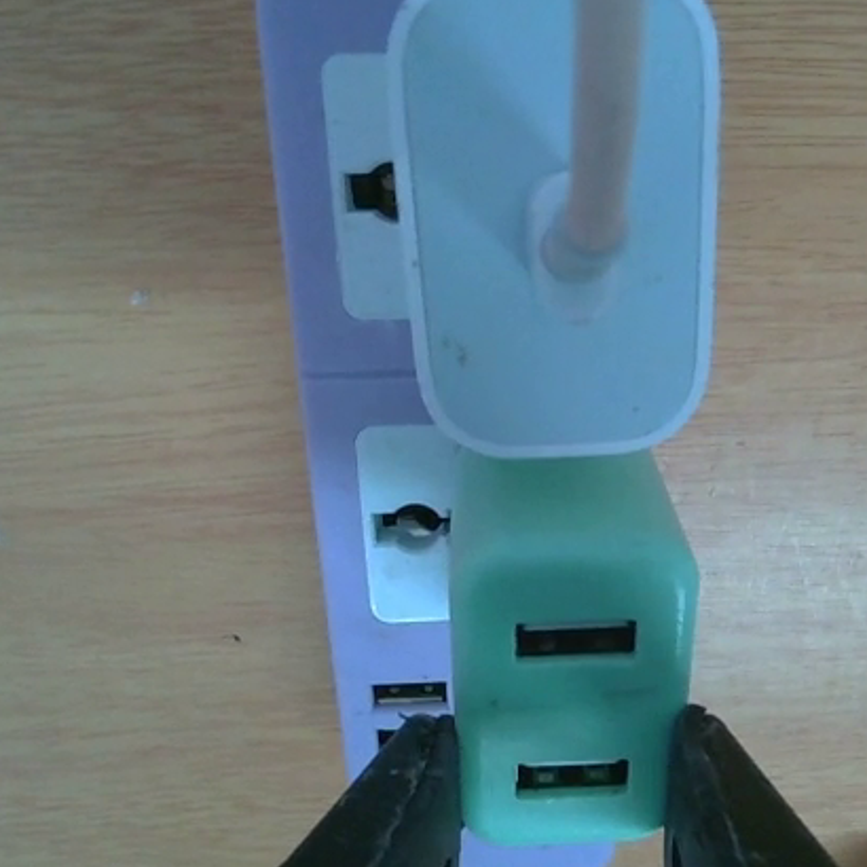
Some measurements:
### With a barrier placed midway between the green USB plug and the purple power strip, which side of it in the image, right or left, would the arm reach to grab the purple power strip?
left

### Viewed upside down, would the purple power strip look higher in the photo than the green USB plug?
no

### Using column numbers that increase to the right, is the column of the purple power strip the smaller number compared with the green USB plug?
yes

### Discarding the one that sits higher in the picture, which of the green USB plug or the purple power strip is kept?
the green USB plug

